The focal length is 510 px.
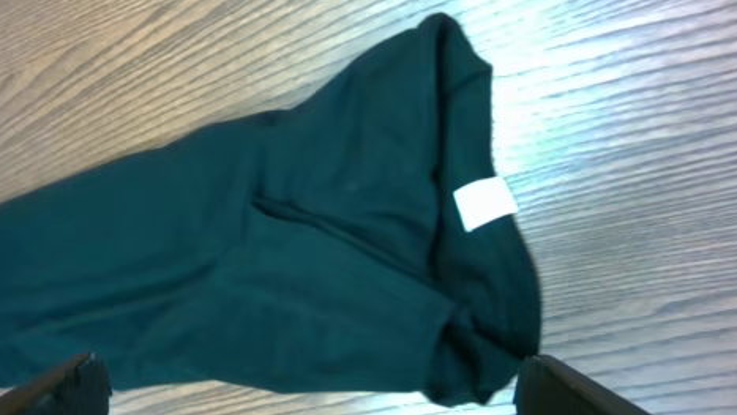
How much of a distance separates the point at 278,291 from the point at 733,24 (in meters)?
0.317

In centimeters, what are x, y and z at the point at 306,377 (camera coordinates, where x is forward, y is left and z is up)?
(37.5, 4.6, -12.5)

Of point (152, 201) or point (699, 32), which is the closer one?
point (699, 32)

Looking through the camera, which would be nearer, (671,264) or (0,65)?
(671,264)

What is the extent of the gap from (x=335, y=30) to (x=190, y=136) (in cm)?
13.9

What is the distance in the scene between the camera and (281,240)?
36.4 centimetres

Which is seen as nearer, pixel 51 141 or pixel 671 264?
pixel 671 264

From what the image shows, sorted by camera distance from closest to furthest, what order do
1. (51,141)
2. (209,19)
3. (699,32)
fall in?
(699,32)
(209,19)
(51,141)

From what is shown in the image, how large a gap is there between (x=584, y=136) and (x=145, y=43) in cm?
33.3

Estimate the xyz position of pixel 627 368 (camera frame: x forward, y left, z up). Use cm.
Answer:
(32.8, -15.4, -9.6)

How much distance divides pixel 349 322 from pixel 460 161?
0.434ft

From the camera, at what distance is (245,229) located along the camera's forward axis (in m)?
0.375

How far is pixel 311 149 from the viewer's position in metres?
0.352

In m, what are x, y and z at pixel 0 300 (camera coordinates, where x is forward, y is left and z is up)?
(0.445, 0.346, -0.088)

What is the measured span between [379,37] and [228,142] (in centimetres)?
13.3

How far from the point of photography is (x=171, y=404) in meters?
0.422

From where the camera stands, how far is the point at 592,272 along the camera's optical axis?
328 mm

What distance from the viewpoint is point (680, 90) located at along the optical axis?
30.7 centimetres

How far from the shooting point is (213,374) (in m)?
0.399

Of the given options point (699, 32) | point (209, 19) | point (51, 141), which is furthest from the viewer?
point (51, 141)

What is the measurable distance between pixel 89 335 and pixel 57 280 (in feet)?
0.187

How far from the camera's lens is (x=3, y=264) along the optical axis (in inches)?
17.39

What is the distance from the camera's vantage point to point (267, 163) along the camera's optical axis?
0.364m
